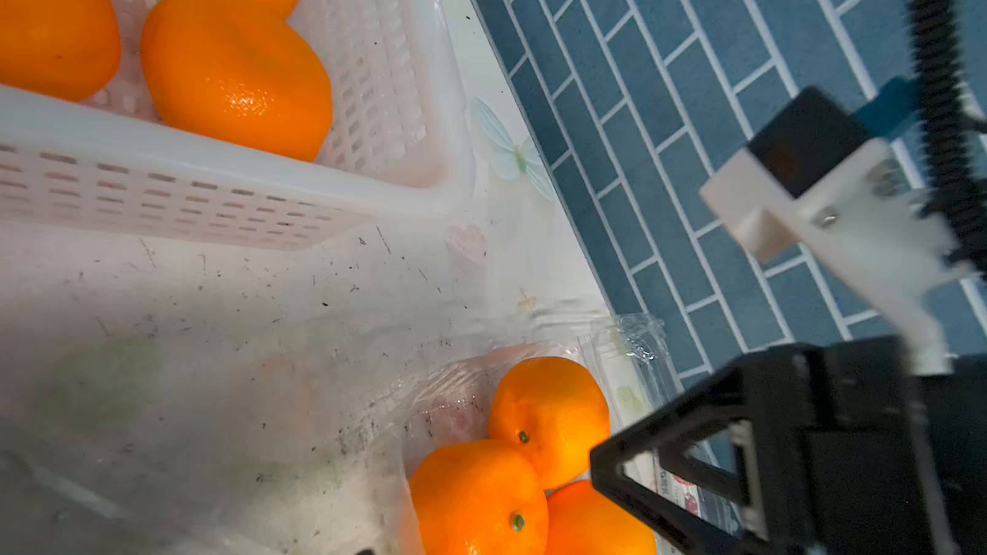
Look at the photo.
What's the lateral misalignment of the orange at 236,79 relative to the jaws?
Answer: Estimate: 5.0 in left.
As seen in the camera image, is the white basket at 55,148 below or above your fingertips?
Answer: In the camera image, the white basket at 55,148 is above the fingertips.
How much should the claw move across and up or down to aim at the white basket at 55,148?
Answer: Shift it 4.7 in left and 3.0 in up.
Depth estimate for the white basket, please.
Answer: Depth: 4.1 in.
